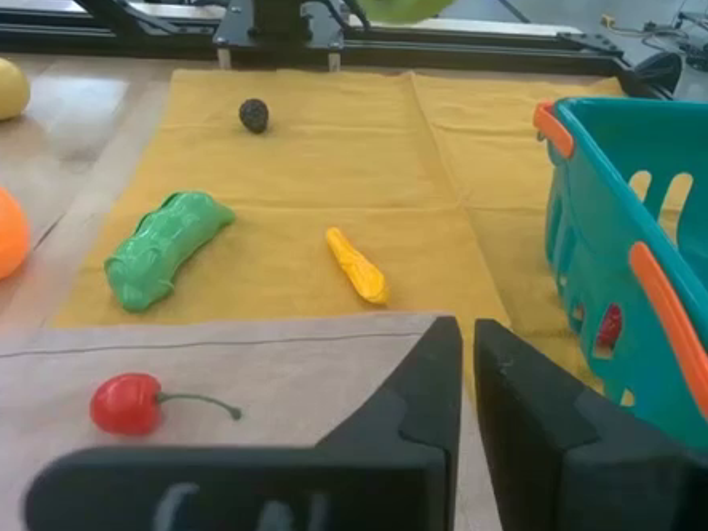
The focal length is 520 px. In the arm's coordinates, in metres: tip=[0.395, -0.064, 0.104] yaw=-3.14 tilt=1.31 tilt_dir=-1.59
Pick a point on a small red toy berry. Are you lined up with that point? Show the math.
Small red toy berry: pixel (127, 399)
Going straight down, the gripper lands: below the image
Error right in the image: about -0.115 m
Error up in the image: about 0.055 m
Image right, in the arm's axes = (cos(yaw), sin(yaw)) = (cos(-3.14), sin(-3.14)) = (-1.000, -0.002)
Image up, in the arm's axes = (-sin(yaw), cos(yaw)) = (0.002, -1.000)
Move = error right * image right + error up * image up = -0.115 * (-1.000, -0.002) + 0.055 * (0.002, -1.000) = (0.115, -0.055) m
Goal = tip + move = (0.395, -0.064) + (0.115, -0.055) = (0.510, -0.119) m
Length of the move = sqrt(0.115^2 + (-0.055)^2) = 0.127 m
Lined up (within 0.02 m)? 0.127 >= 0.02, so no
